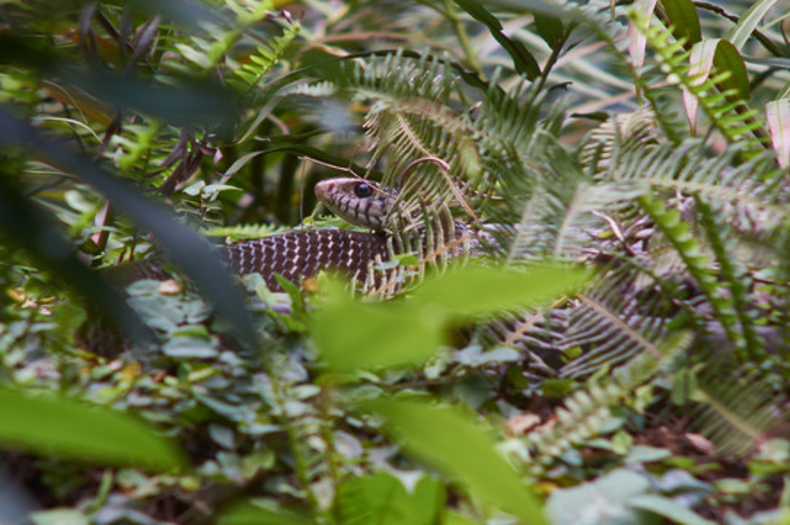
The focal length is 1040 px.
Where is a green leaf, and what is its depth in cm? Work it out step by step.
Location: (496, 289)
Opposite edges: (414, 296), (586, 279)
Span in the image = √((586 - 414)² + (296 - 279)²) = 173 px
Actual span ≈ 7.5 cm
Distance from the camera = focal length × actual span / span in the image = 1040 × 7.5 / 173 = 45.1 cm
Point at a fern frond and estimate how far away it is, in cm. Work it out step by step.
Location: (599, 401)
Opposite edges: (532, 465), (688, 333)
Span in the image = √((688 - 532)² + (465 - 333)²) = 204 px
Actual span ≈ 12.0 cm
Distance from the camera = focal length × actual span / span in the image = 1040 × 12.0 / 204 = 61.2 cm
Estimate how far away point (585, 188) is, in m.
0.70
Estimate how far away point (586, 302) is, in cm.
74.6
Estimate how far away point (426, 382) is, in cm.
71.1
